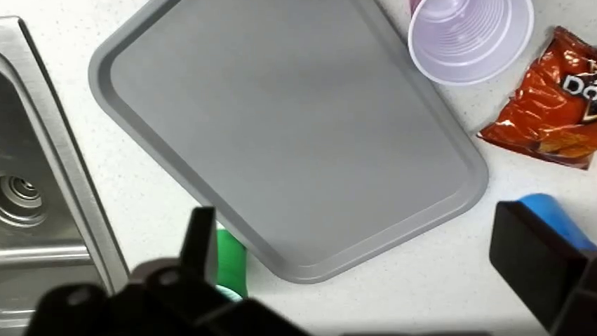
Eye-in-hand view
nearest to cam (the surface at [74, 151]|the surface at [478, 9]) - the surface at [478, 9]
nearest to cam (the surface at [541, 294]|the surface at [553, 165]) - the surface at [541, 294]
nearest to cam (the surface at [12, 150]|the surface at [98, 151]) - the surface at [98, 151]
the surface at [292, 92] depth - 56.4 centimeters
